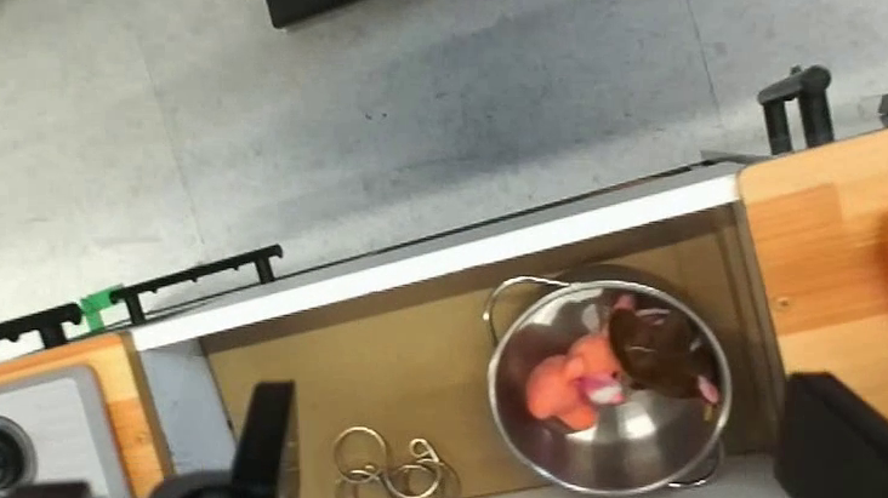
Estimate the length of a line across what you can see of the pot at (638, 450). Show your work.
True size ≈ 12.5 cm
Edge pixels: (486, 384), (732, 390)
Size in the image = √((732 − 486)² + (390 − 384)²) = 246 px
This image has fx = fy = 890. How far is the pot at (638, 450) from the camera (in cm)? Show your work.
Distance from the camera = focal length × true size / size in the image = 890 × 12.5 / 246 = 45.2 cm
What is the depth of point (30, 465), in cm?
50.3
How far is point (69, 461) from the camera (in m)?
0.496
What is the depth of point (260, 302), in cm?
47.5
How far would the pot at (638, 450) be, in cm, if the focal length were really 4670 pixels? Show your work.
Distance from the camera = focal length × true size / size in the image = 4670 × 12.5 / 246 = 237.3 cm
